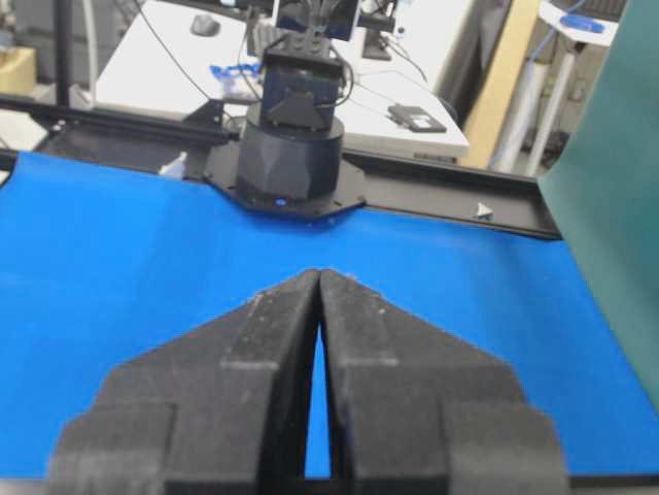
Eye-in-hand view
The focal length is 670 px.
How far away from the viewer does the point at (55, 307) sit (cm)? 57.6
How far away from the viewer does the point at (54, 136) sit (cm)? 88.6
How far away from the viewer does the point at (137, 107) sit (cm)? 103.1
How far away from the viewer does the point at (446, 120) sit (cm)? 123.4
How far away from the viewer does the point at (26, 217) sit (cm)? 69.5
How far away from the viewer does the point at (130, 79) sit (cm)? 113.1
